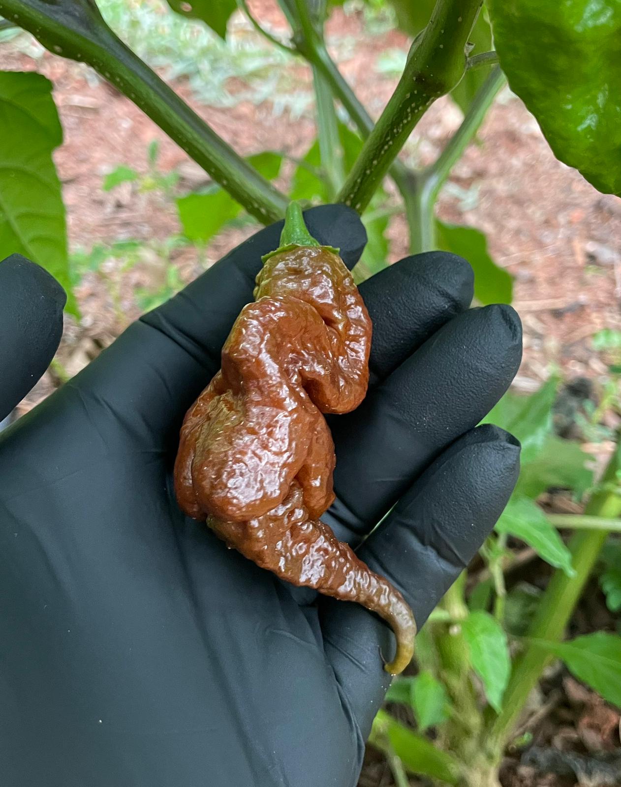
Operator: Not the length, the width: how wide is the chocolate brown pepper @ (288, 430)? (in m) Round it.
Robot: About 0.05m
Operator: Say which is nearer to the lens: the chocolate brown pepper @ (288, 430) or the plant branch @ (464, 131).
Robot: The chocolate brown pepper
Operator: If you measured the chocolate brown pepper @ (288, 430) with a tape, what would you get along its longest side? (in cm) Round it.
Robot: About 12cm
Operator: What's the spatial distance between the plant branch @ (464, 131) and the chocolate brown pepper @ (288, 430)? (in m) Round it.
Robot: About 0.11m
